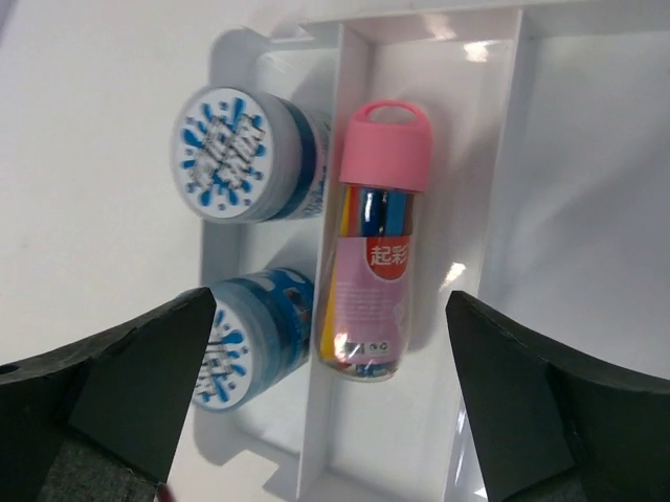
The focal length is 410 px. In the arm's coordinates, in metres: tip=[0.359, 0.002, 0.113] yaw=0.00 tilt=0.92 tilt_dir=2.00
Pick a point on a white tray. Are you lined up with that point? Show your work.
White tray: at (545, 98)
Where the gripper would land if it went straight down: (382, 283)
Offset right in the picture ≈ 0.064 m
Offset up in the picture ≈ 0.085 m
Picture right, in the arm's axes = (cos(yaw), sin(yaw)) = (cos(0.00), sin(0.00)) = (1.000, 0.000)
Picture up, in the arm's axes = (-sin(yaw), cos(yaw)) = (0.000, 1.000)
Move = offset right × picture right + offset up × picture up = 0.064 × (1.000, 0.000) + 0.085 × (0.000, 1.000) = (0.064, 0.085) m
New position = tip + move = (0.359, 0.002) + (0.064, 0.085) = (0.423, 0.087) m
Distance to move = √(0.064² + 0.085²) = 0.106 m
Lined up (within 0.02 m)? 0.106 ≥ 0.02, so no
